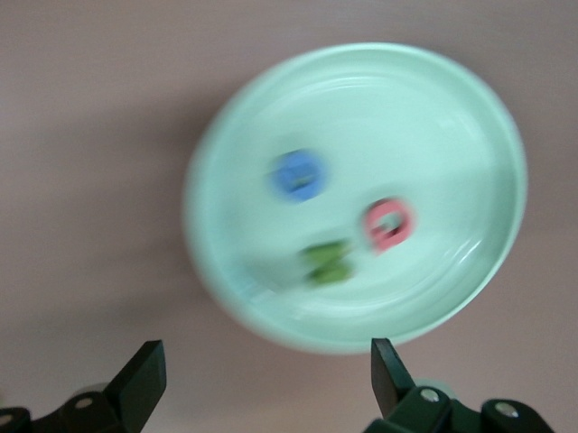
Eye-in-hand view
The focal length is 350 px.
Question: So how far is the point at (111, 177) from the point at (362, 388)? Measure in metres.
Answer: 0.256

Question: What's the camera depth reading for the point at (111, 177)? Measure in metres.
Answer: 0.223

Question: Tell me the distance between the point at (159, 187) and the point at (506, 349). Measure in metres.
Answer: 0.292

Question: which one is more distant the point at (188, 220) or the point at (506, 349)
Answer: point at (506, 349)

Question: Distance from the point at (156, 14) to the point at (188, 220)? Measure in metres.
Answer: 0.122

Question: Give me the range from the camera to the point at (362, 388). Measure in metres.
Answer: 0.295

Question: Work out how far the point at (159, 187) is from the camera's viewpoint. Measure in metres.
Answer: 0.226

